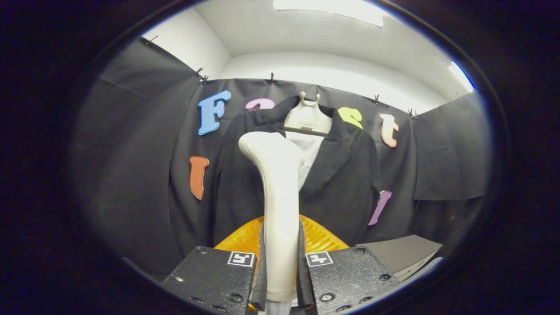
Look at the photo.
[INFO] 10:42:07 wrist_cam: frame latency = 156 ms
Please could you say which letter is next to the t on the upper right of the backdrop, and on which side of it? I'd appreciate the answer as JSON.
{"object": "yellow-green letter e", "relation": "next to, on the left of", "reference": "letter t"}

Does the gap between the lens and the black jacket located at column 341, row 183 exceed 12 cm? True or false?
true

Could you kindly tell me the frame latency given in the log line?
The frame latency is 156 ms.

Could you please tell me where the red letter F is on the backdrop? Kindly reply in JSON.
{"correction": "The letter F is blue, not red.", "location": "on the dark backdrop, at the upper left"}

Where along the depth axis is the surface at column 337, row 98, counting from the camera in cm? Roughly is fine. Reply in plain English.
The surface at column 337, row 98 lies at roughly 82 cm from the camera.

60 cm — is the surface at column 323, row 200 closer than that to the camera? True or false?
true

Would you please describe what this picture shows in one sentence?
A gripper holds a white, long-handled object in front of a dark jacket on a stand, with colourful letters on a black backdrop behind it.

